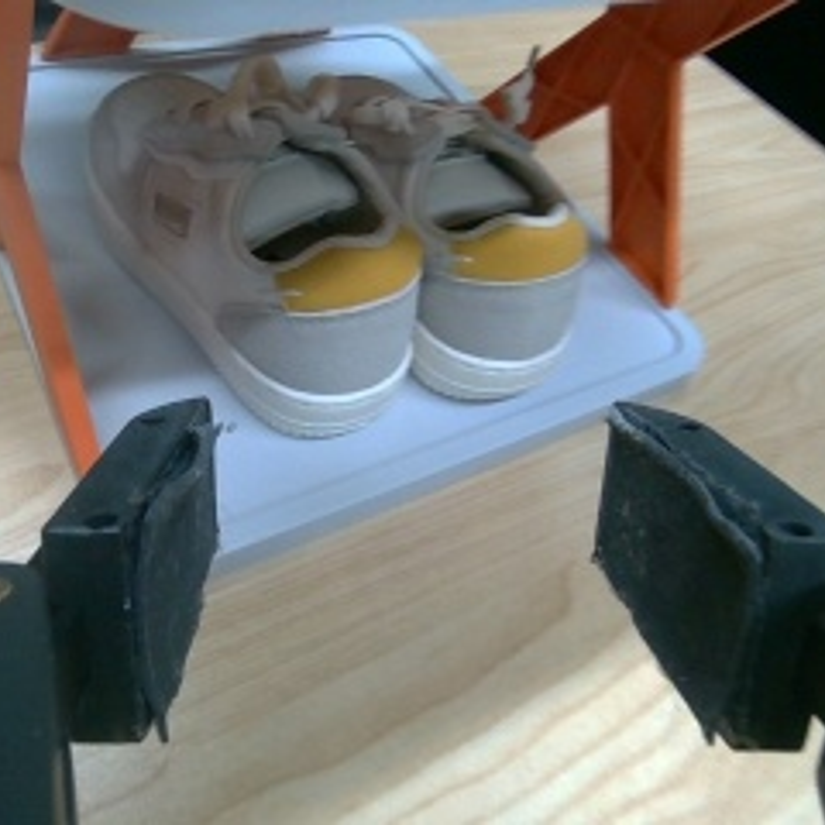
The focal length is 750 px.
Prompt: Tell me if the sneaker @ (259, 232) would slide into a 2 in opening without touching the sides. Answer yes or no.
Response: no

